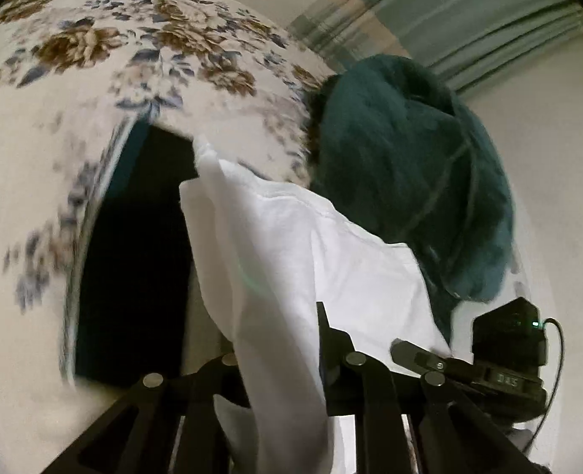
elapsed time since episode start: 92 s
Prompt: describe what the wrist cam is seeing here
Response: A black gripper is at a piece of white cloth over a floral-patterned sheet, with a dark flat item and a bunched dark teal fabric nearby.

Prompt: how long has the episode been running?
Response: It has been running for 92 s.

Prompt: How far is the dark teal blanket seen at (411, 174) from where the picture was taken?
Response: ~47.0 centimeters.

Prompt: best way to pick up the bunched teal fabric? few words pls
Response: Pinch a fold and lift slowly

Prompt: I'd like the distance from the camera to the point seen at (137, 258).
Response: ~15.8 centimeters.

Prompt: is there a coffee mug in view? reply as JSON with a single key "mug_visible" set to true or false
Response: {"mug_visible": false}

